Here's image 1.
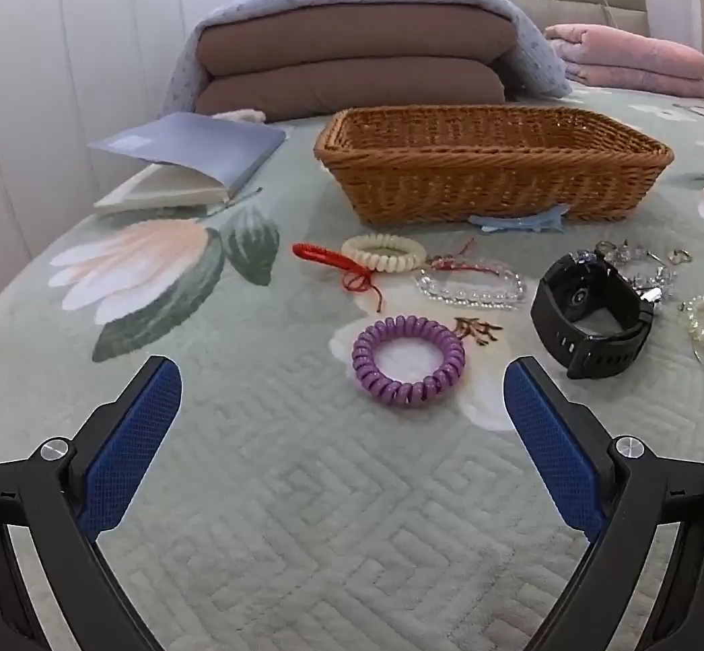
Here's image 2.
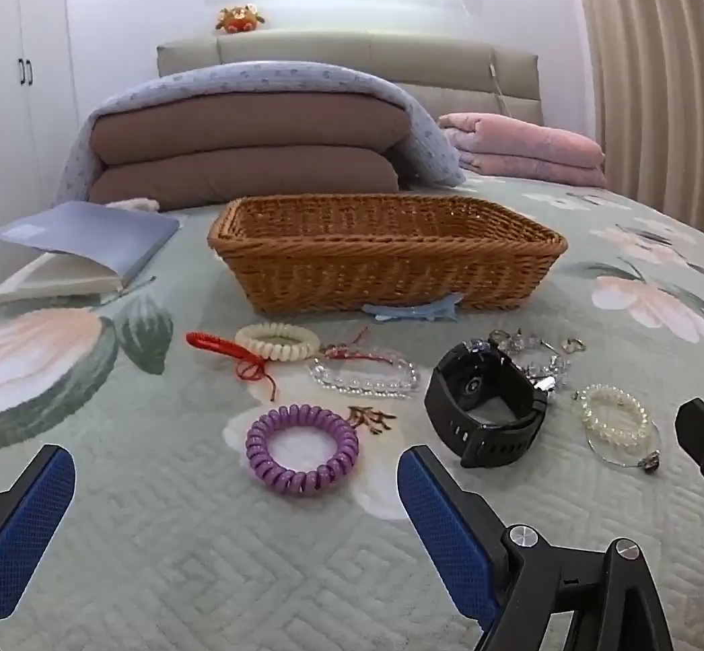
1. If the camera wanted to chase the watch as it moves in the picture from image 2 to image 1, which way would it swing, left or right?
right
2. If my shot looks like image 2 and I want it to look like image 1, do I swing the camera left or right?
left
